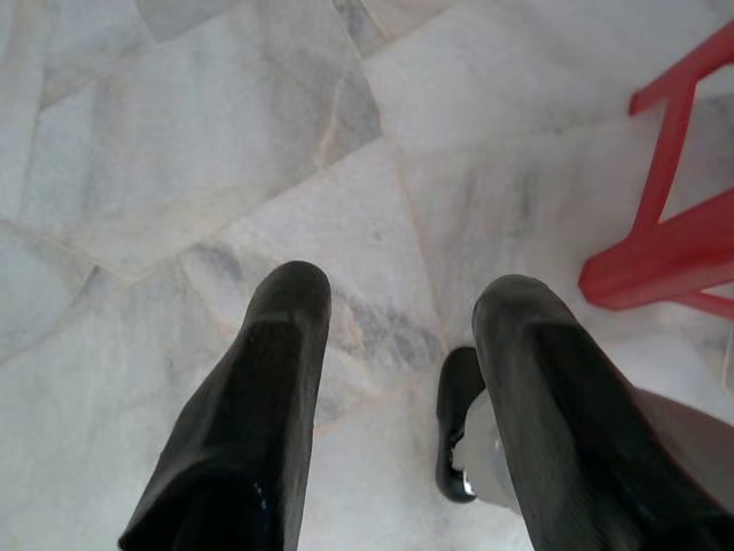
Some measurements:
The surface at (415,191) appears at a camera distance of 0.695 m.
From where the picture was taken, the marble floor seen at (172,149) is about 0.734 m away.
Along the camera's viewing axis, the surface at (531,83) is 0.721 m out.
The vector from the marble floor seen at (172,149) to the surface at (225,41) has a length of 0.202 m.
Seen from the camera, the surface at (298,162) lies at a depth of 0.714 m.
The scene depth at the surface at (122,356) is 0.683 m.
The segment joining the surface at (531,83) and the surface at (367,41) has a length of 0.268 m.
Checking the surface at (429,440) against the surface at (225,41), the one with less depth is the surface at (429,440).
